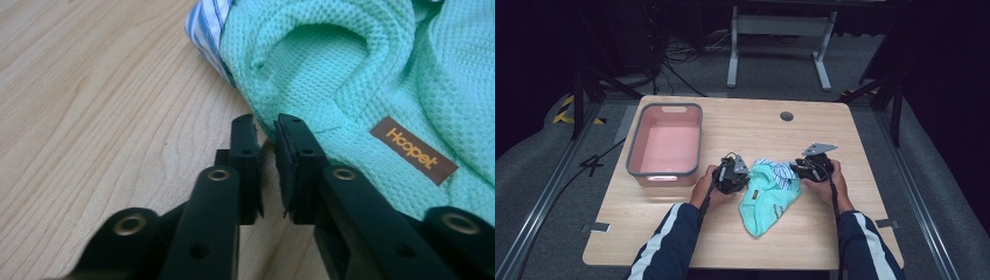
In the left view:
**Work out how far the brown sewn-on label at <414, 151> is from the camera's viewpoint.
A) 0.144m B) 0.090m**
B) 0.090m

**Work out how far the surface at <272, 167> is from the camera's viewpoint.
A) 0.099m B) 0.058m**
A) 0.099m

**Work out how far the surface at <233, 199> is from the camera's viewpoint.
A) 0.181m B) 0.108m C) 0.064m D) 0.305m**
C) 0.064m

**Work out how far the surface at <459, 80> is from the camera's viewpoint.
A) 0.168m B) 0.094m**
B) 0.094m

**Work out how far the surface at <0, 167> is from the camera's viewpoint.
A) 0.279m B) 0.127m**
B) 0.127m

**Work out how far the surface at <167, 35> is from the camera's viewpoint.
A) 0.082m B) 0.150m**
B) 0.150m

